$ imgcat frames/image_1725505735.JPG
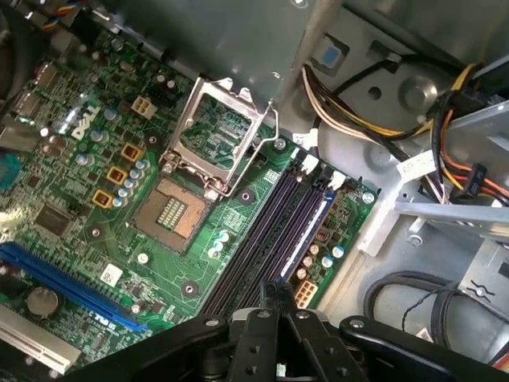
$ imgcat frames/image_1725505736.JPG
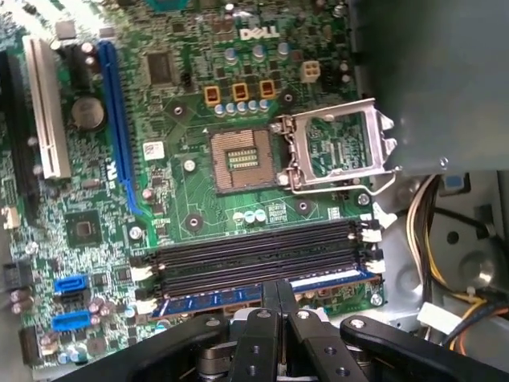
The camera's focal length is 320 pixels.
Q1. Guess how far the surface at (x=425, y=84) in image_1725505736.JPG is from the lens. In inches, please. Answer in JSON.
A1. {"estimate_in": 6.4}

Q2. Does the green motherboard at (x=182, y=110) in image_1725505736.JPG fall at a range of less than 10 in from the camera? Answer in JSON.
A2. {"estimate": true}

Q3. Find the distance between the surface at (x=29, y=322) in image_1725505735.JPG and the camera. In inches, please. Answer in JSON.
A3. {"estimate_in": 8.3}

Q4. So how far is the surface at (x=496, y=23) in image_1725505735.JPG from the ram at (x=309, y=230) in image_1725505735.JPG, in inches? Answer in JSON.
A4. {"estimate_in": 6.0}

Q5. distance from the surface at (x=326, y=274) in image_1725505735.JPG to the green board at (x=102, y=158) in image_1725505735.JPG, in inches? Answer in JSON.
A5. {"estimate_in": 6.9}

